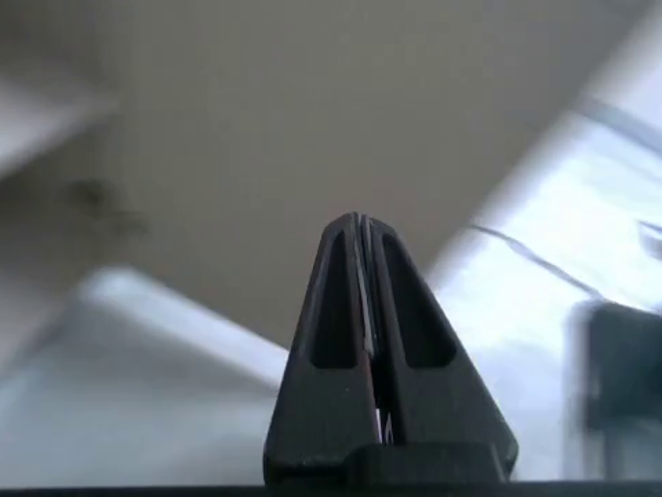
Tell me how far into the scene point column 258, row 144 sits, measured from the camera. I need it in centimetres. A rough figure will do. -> 49
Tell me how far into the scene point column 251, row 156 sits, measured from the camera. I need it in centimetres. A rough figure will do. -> 50
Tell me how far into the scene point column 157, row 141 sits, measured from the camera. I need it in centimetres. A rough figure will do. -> 51
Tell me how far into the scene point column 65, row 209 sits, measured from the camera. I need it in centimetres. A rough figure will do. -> 63
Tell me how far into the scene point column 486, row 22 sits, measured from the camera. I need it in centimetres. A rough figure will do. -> 37
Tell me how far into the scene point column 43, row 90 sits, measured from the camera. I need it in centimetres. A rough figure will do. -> 45
